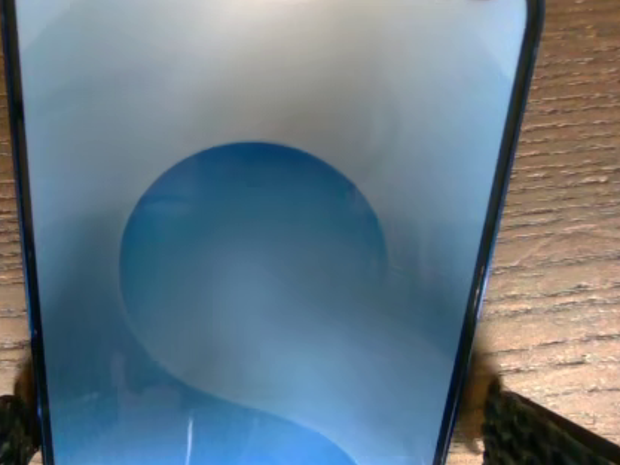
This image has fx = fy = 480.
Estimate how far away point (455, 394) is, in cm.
9.3
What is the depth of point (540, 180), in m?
0.08
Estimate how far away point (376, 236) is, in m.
0.08
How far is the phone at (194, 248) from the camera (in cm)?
8.4
